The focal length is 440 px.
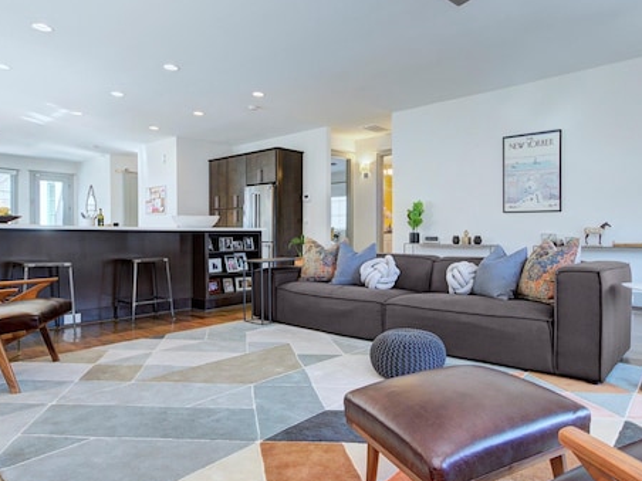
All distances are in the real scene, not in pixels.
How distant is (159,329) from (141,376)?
1.54m

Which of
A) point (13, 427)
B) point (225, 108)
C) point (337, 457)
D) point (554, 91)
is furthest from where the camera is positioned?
point (225, 108)

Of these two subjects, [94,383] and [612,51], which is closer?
[94,383]

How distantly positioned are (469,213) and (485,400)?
16.6 ft

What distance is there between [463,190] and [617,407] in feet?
14.0

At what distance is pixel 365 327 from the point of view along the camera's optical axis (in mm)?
3585

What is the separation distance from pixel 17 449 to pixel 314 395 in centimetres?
132

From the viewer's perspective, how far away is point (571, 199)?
5036mm

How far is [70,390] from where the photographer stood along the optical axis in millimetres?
2646

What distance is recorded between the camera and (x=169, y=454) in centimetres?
181

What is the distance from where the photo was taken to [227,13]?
389 centimetres

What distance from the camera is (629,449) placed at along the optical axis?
0.95 metres

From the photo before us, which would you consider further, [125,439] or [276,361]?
[276,361]

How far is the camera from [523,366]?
106 inches

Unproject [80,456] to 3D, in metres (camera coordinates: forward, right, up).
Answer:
(1.85, -0.96, -0.88)

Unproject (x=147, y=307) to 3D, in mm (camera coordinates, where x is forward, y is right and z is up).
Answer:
(5324, -2002, -788)

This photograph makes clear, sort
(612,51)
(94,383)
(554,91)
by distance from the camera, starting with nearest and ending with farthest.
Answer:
(94,383) < (612,51) < (554,91)

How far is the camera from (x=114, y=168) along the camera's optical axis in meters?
11.0

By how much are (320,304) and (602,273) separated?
2.31 metres

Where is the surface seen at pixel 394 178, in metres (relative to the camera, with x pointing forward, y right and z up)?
(6.81, 1.16, 0.97)

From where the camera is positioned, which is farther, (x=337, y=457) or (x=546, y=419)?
(x=337, y=457)

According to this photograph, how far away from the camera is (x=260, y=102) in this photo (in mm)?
6396

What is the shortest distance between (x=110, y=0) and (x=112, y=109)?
355 cm
